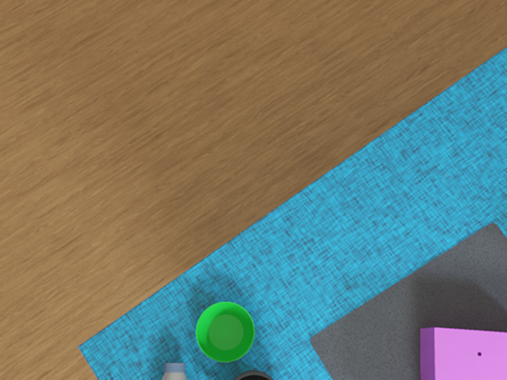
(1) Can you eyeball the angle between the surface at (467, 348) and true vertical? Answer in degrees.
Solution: About 90°.
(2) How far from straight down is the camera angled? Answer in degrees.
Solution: About 15°.
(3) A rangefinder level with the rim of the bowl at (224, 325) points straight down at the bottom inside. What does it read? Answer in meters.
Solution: About 0.028 m.
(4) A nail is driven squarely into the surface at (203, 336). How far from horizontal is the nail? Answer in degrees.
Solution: About 33°.
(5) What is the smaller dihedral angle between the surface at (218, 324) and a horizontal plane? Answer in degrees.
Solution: About 0°.
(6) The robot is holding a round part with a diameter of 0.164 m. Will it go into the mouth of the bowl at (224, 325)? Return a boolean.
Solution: False
